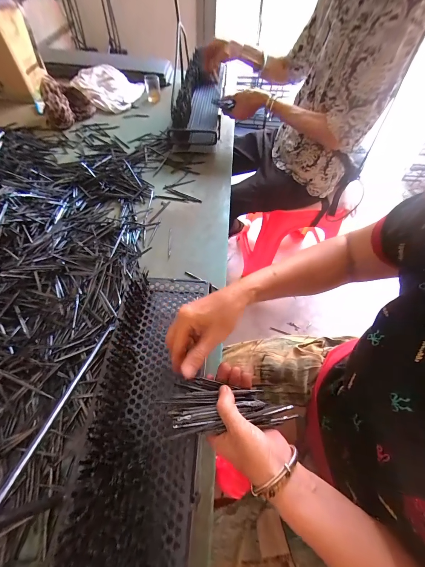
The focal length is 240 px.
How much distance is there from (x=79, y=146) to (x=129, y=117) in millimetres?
226

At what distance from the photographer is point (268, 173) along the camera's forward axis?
0.841 m

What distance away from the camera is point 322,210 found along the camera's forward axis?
90.8 centimetres

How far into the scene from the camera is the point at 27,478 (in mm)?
344

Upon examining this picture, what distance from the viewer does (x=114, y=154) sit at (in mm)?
777

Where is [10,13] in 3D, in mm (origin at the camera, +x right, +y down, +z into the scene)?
(-682, -911, 826)

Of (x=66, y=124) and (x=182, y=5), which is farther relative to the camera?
(x=182, y=5)

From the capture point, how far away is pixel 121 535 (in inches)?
9.67

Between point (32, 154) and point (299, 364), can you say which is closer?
point (299, 364)

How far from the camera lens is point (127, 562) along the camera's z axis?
0.787 ft

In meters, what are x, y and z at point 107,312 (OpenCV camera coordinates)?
(-0.203, 0.055, 0.471)

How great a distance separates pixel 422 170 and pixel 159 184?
2159 mm

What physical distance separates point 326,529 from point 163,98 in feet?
4.445

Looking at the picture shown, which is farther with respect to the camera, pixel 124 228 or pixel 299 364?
pixel 124 228

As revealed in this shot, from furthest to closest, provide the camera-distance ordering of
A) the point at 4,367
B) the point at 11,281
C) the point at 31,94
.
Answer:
the point at 31,94, the point at 11,281, the point at 4,367

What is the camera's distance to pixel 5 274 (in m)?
0.461

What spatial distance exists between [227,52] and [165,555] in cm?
116.9

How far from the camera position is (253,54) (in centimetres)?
76.1

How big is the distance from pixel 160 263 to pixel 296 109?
0.567 m

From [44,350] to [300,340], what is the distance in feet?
1.607

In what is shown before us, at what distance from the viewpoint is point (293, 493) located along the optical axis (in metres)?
0.246

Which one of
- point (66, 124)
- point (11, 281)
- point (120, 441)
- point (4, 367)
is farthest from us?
point (66, 124)

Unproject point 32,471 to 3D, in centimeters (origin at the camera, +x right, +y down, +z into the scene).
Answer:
(-25.8, 26.8, 35.0)
